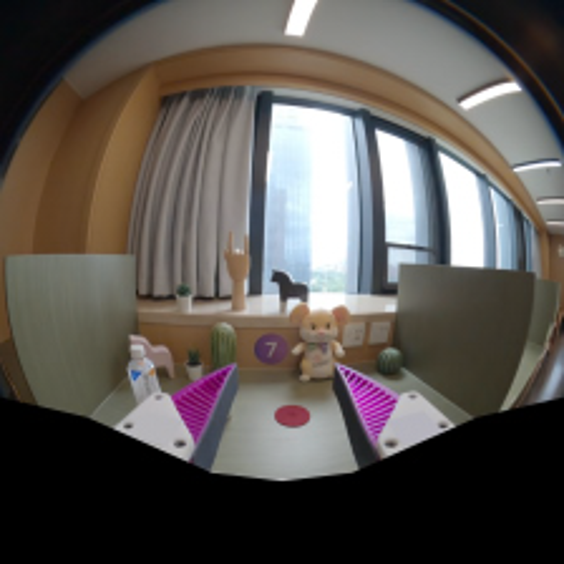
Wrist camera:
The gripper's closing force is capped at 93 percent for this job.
<question>Depth-wise, which is further back, the plush bear at (318, 338) or the plastic bottle at (142, 376)?</question>
<answer>the plush bear</answer>
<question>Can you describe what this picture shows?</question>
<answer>A wide-angle view from a gripper over a greenish desk with partitions, where a plush toy, a bottle, cactus-like decorations and a red disc sit in front of a curtained window.</answer>
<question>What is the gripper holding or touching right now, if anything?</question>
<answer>Nothing; it's open and empty.</answer>
<question>How far back from the lens is the flat red round disc at (290, 416)?</question>
<answer>48.2 centimetres</answer>
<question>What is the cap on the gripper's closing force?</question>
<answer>The closing force is capped at 93 percent.</answer>
